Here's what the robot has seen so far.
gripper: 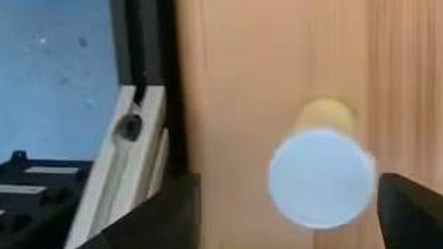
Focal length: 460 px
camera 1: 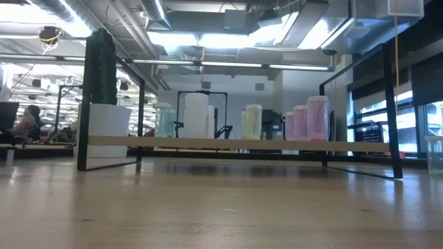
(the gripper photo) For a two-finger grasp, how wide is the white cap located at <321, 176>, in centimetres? 2.6
